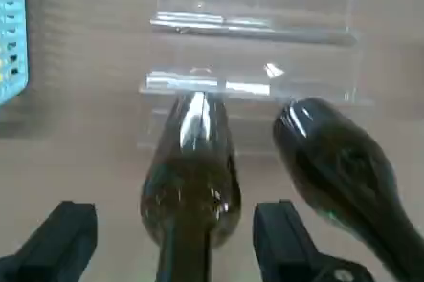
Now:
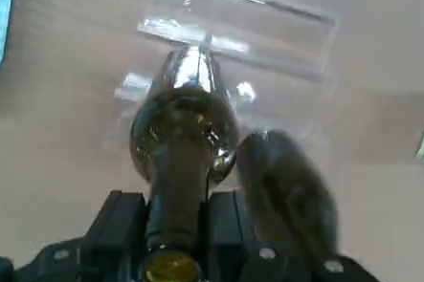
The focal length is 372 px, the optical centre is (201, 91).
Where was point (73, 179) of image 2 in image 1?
[117, 186]
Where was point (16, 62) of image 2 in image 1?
[42, 81]
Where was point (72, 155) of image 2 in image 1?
[112, 162]
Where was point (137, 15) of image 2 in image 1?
[148, 12]
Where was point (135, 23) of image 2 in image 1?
[148, 19]
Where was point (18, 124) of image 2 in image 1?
[55, 141]
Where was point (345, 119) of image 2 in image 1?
[382, 77]
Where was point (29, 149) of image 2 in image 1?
[70, 164]
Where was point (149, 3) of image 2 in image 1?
out of view
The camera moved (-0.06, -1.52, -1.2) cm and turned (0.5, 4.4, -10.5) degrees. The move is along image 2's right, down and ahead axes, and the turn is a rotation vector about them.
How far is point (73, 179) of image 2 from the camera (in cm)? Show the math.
Same point in image 1: (117, 186)
Lens distortion: small
With the camera's turn undone = (117, 186) rotated by (-0.5, -4.4, 10.5) degrees = (70, 172)
Parallax in y = 172 − 179 = -7 px, too small to triangulate
Depth ≈ 63.5 cm
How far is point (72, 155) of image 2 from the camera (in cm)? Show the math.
Same point in image 1: (112, 162)
Lens distortion: small
With the camera's turn undone = (112, 162) rotated by (-0.5, -4.4, 10.5) degrees = (69, 147)
Parallax in y = 147 − 155 = -8 px, too small to triangulate
Depth ≈ 62.5 cm
